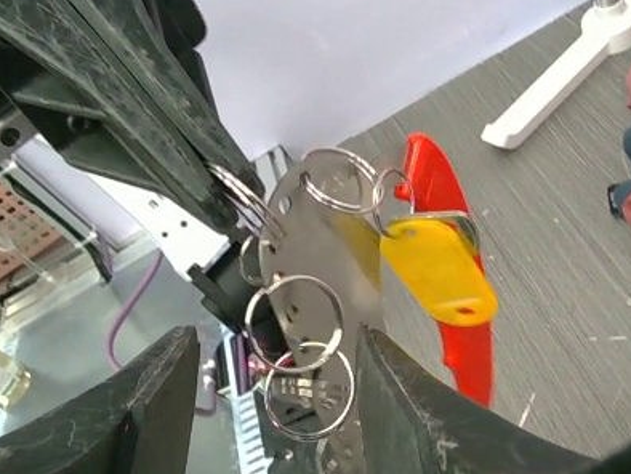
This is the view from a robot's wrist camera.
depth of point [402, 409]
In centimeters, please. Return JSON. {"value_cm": 9.2}
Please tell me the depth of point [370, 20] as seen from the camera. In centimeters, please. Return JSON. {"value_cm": 77.2}
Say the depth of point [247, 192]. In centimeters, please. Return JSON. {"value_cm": 13.5}
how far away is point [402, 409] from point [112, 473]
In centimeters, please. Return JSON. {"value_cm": 4.2}
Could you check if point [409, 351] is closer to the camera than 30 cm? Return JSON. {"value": false}
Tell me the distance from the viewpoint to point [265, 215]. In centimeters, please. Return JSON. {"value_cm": 13.9}
